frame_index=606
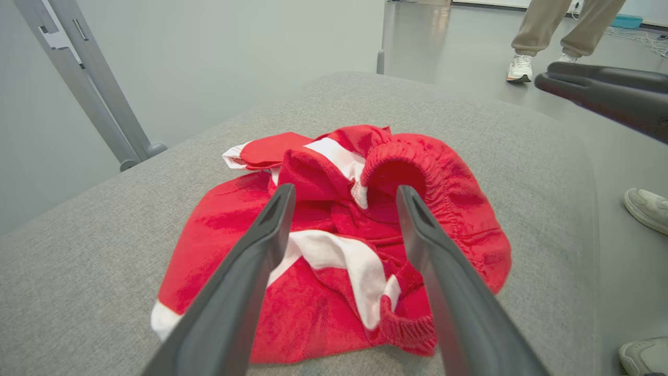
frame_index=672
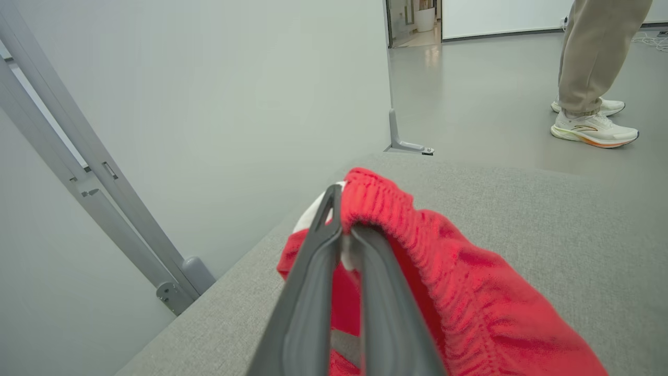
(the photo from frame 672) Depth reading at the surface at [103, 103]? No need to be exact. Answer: The depth is 41 cm.
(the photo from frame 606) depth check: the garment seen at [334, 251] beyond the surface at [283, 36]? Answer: no
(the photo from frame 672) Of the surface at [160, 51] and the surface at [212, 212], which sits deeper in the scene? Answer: The surface at [212, 212] is further.
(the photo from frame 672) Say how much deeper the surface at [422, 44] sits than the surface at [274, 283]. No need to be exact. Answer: Looks like 338 cm.
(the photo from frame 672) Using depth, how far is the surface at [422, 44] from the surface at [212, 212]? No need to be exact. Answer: Somewhere around 404 cm.
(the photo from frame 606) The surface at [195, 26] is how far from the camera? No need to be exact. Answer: I'd estimate 55 cm.
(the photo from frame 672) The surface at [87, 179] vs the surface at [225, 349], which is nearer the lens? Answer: The surface at [225, 349].
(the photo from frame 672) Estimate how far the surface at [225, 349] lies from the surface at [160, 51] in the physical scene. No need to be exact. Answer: It's about 50 cm.
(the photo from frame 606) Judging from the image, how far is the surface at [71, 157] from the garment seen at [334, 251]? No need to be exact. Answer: roughly 59 cm
